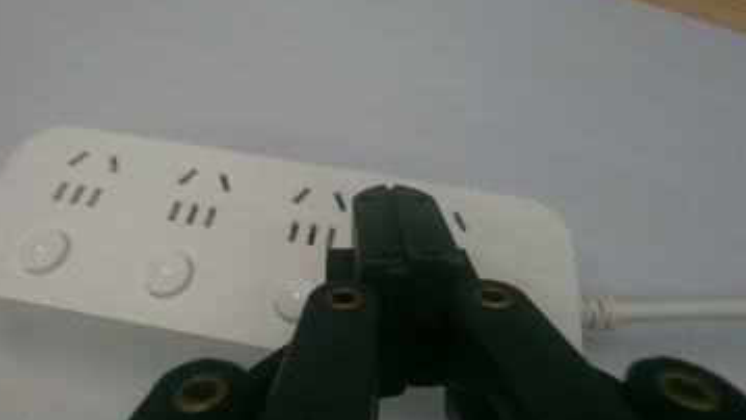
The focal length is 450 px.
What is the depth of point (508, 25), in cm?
25.5
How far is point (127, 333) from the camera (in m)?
0.15
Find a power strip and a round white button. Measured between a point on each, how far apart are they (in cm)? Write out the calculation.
Power strip: at (161, 235), depth ≈ 14.9 cm
Round white button: at (44, 248), depth ≈ 14.4 cm
Difference across the image ≈ 3.6 cm
Depth difference = 14.9 - 14.4 = 0.5 cm
Total distance = sqrt(difference across the image^2 + depth difference^2) = sqrt(3.6^2 + 0.5^2) = 3.6 cm
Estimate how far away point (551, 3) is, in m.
0.27
